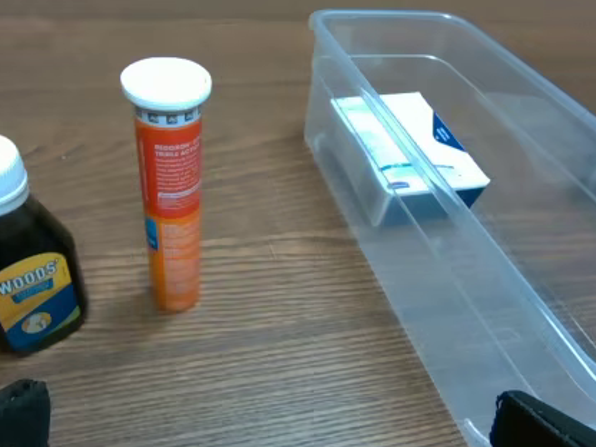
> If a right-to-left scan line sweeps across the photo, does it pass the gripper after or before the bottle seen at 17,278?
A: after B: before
B: before
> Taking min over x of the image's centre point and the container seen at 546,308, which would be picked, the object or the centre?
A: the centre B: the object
A: the centre
